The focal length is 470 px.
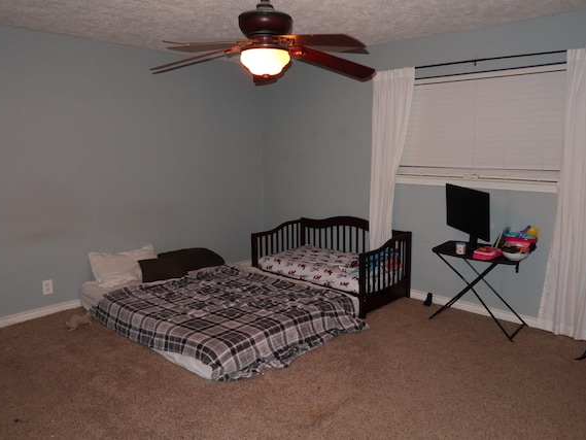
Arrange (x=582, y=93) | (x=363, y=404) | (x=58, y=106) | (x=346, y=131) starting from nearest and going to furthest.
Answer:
(x=363, y=404), (x=582, y=93), (x=58, y=106), (x=346, y=131)

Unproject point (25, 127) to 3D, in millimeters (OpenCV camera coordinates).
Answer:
(-2191, -759, 3918)

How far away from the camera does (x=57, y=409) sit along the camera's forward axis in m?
2.70

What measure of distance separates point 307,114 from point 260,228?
1525mm

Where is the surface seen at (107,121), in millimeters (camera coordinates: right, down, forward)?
(-1708, -912, 4392)

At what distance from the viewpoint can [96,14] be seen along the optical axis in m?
3.43

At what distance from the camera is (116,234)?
4568 millimetres

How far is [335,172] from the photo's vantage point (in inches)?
196

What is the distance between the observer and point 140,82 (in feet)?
15.0

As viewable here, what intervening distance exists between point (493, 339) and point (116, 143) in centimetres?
369

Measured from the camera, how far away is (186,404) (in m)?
2.73

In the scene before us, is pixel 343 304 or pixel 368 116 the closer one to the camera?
pixel 343 304

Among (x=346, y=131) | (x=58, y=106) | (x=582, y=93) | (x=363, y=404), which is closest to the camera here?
(x=363, y=404)

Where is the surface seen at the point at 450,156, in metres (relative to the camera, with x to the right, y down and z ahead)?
(1.39, -0.56, 4.14)

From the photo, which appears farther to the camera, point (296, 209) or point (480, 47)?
point (296, 209)

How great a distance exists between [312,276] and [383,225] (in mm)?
856

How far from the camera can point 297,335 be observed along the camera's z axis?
3332mm

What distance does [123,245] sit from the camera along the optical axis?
462 centimetres

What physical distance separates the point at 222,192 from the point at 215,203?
16cm

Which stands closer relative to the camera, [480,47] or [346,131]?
[480,47]

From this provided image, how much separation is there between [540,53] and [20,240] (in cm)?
440

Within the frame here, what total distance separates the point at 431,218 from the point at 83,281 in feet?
10.7

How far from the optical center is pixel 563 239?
3.44m
